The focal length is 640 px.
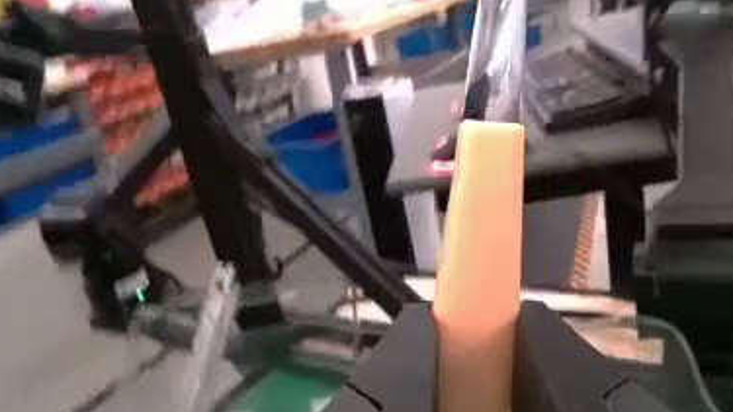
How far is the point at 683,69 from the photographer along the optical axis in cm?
42.1

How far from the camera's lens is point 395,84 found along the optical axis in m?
1.42

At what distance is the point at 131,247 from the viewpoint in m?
0.69

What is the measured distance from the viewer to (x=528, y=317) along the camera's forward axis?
10.0cm

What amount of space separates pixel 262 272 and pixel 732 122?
0.36 meters

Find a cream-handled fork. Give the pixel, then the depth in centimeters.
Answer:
[479,264], 10.3 centimeters

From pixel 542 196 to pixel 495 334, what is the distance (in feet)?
2.18

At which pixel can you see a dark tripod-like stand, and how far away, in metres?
(184, 127), 0.483 metres

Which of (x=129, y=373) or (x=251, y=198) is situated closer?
(x=251, y=198)

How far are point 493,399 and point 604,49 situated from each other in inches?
38.90

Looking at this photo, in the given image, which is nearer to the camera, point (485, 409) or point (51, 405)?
point (485, 409)

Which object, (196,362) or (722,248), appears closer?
(722,248)

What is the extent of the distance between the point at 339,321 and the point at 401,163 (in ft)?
1.12

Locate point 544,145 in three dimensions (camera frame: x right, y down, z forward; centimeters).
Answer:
(22.0, -7.5, 77.7)

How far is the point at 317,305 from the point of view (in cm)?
56.6

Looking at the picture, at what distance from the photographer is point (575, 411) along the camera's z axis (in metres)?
0.07

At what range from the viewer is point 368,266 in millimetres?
453

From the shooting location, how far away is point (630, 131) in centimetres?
76.3

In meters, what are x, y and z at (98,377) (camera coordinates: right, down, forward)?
(-0.896, 0.578, 2.128)
